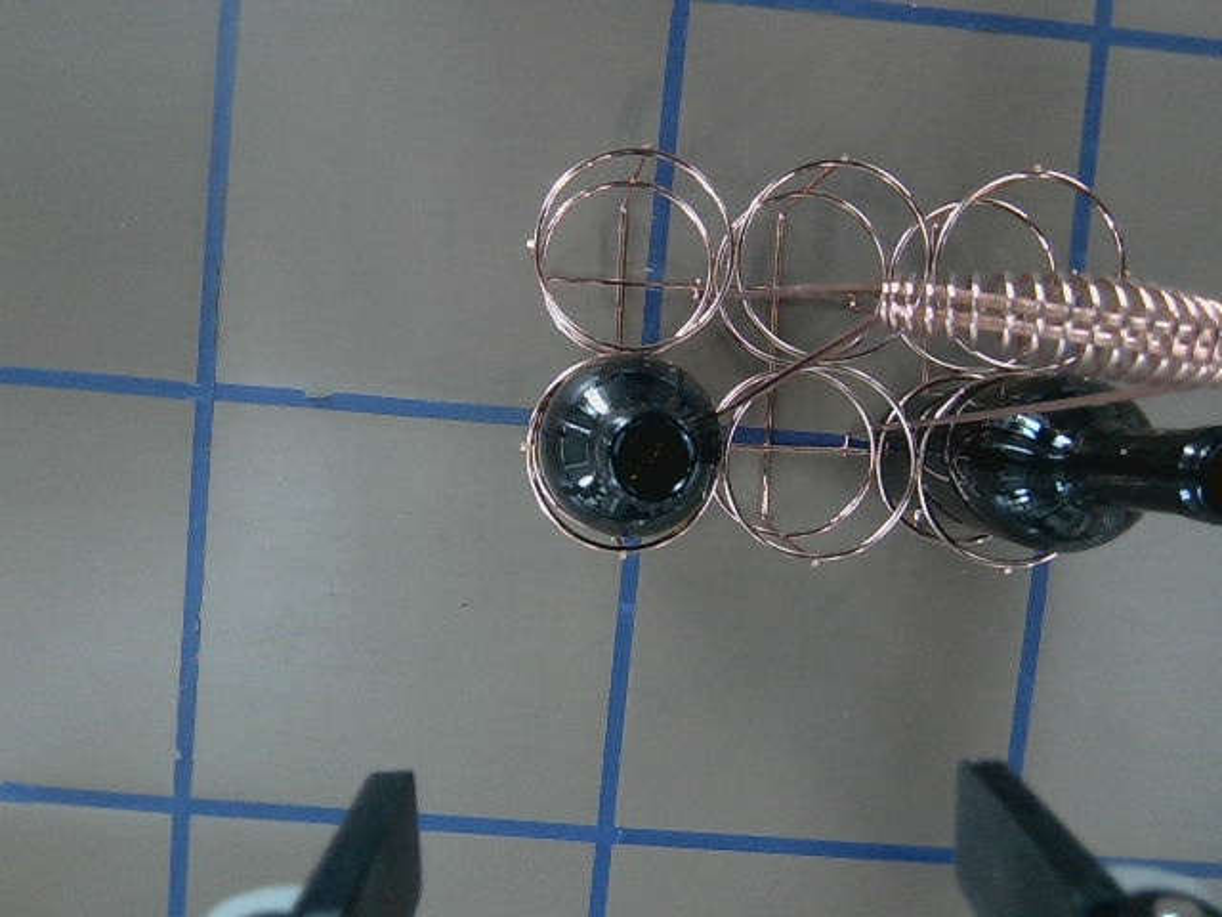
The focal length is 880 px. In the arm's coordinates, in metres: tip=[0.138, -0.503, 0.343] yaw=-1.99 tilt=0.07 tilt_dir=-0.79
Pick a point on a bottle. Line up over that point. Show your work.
Bottle: at (1058, 482)
Spot straight below the gripper: (623, 546)
Error right in the image ≈ 0.157 m
Error up in the image ≈ 0.043 m
Image right, in the arm's axes = (cos(yaw), sin(yaw)) = (cos(-1.99), sin(-1.99)) = (-0.407, -0.913)
Image up, in the arm's axes = (-sin(yaw), cos(yaw)) = (0.913, -0.407)
Move = error right × image right + error up × image up = 0.157 × (-0.407, -0.913) + 0.043 × (0.913, -0.407) = (-0.025, -0.161) m
Target = tip + move = (0.138, -0.503) + (-0.025, -0.161) = (0.113, -0.664) m
Distance to move = √((-0.025)² + (-0.161)²) = 0.163 m
Lined up before moving (within 0.02 m)? 0.163 ≥ 0.02, so no
